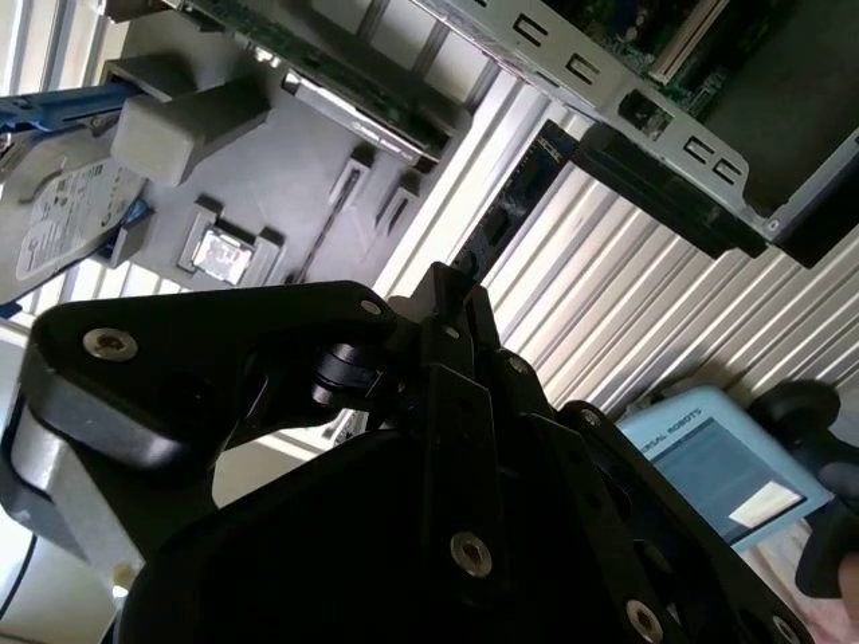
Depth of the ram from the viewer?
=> 5.8 inches
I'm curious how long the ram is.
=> 1.7 inches
